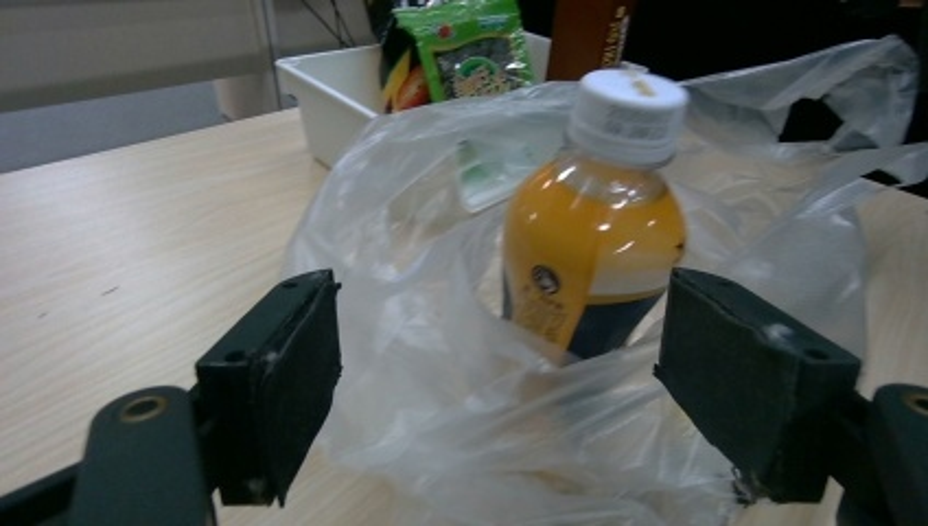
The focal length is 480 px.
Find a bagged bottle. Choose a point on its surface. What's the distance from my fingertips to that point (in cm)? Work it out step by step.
Where the fingertips would meet: at (504, 295), depth ≈ 11.4 cm
Bagged bottle: at (596, 220), depth ≈ 13.6 cm
Forward = object depth - fingertip depth = 13.6 - 11.4 = 2.2 cm
Right of the fingertips ≈ 2.8 cm
Down from the fingertips ≈ -2.0 cm
Distance = √(forward² + right² + down²) = √(2.2² + 2.8² + (-2.0)²) = 4.1 cm
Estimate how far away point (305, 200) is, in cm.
38.1
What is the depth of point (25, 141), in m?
1.73
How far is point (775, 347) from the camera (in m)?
0.07
